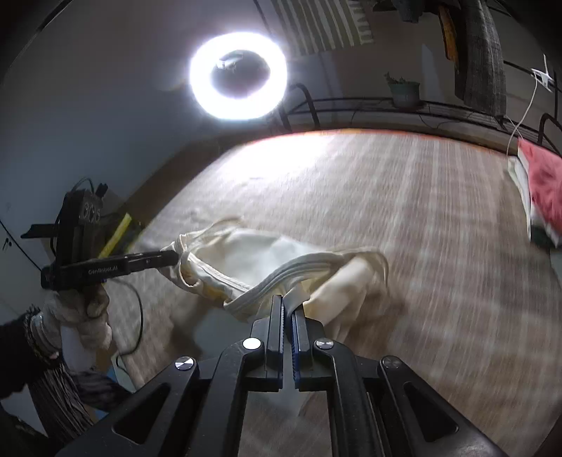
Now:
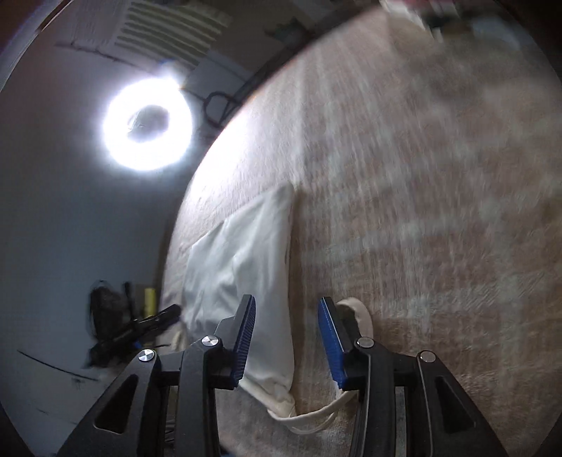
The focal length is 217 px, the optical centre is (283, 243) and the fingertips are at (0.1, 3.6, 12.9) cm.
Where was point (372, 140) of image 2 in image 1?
[449, 294]
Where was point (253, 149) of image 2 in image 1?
[338, 196]
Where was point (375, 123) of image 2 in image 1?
[457, 282]
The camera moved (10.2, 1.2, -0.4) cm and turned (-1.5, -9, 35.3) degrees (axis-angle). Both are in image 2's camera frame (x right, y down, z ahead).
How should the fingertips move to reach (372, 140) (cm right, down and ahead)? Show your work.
In image 1: (449, 294)
Lens distortion: too large to triangulate
Depth by eye ≈ 12.0 cm
Right of the camera ≈ 5.8 cm
Down from the camera ≈ -6.7 cm
Offset = (right, down, depth) − fingertips = (5.8, -6.7, 12.0) − (0.1, 3.6, 12.9) = (5.7, -10.3, -0.9) cm
Would closing now pinch that exact spot? no
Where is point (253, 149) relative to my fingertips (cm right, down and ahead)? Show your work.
In image 1: (338, 196)
Lens distortion: small
With the camera's turn undone = (338, 196) rotated by (1.5, 9, -35.3) degrees = (333, 153)
Disparity in x = 333 − 253 = 80 px
Pixels from centre = 333 − 283 = 50 px
Depth = (focal length × move right − pixels from centre × move ahead) / disparity = (217 × 10.2 − 50 × (-0.4)) / 80 = (2213.4 − (-20)) / 80 = 2233.4 / 80 = 27.9 cm
Right of the camera ≈ -4.1 cm
Down from the camera ≈ -13.1 cm
Offset = (right, down, depth) − fingertips = (-4.1, -13.1, 27.9) − (0.1, 3.6, 12.9) = (-4.2, -16.7, 15.0) cm
Would closing now pinch that exact spot? no
